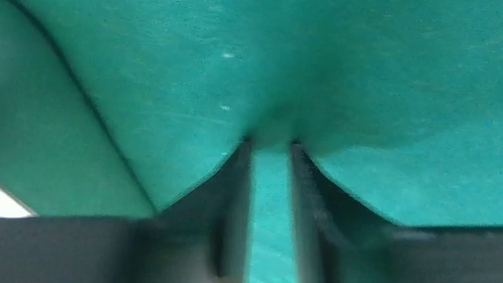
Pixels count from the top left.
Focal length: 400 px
Tell me which way, left or right, the TCP should go for the fabric located at column 379, row 9.
Answer:
right
